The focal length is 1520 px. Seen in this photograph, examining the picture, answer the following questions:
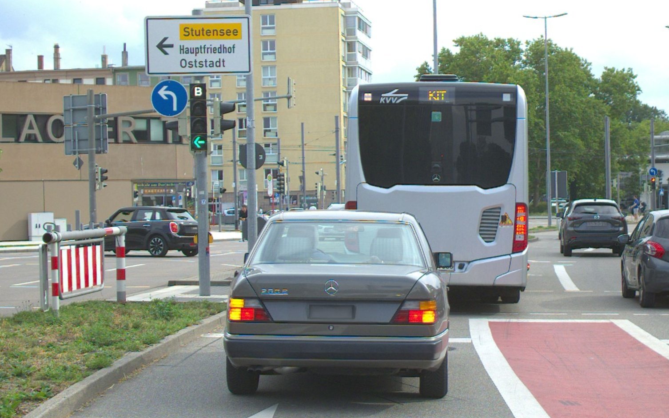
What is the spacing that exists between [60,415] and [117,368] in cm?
260

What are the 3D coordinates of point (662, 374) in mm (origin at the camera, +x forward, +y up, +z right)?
(13587, -1475, 2938)

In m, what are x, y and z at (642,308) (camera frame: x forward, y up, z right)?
(22.20, -1.45, 4.51)

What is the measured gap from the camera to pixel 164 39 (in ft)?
80.3

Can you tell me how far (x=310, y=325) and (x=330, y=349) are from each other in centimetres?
22

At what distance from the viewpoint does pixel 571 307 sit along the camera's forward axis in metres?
22.5

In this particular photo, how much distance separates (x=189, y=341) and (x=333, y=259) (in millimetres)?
3249

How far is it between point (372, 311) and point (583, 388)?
9.59ft

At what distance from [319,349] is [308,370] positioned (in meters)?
0.16

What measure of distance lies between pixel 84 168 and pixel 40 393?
63.9 metres

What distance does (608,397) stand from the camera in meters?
12.1

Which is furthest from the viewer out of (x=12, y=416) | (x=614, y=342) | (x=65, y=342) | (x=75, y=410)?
(x=614, y=342)

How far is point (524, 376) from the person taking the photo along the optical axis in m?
13.4

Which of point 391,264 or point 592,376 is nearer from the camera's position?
point 391,264

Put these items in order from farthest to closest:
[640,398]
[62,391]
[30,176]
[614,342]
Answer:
1. [30,176]
2. [614,342]
3. [640,398]
4. [62,391]

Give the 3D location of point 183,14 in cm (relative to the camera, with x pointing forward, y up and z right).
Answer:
(2474, 313, -244)

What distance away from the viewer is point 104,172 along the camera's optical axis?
7482cm

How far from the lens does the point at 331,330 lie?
1045cm

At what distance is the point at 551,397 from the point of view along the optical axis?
11832 mm

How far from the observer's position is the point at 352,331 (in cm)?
1047

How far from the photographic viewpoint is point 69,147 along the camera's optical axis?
242ft

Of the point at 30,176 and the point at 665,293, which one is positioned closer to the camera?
the point at 665,293

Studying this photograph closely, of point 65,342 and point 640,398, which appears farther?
point 65,342
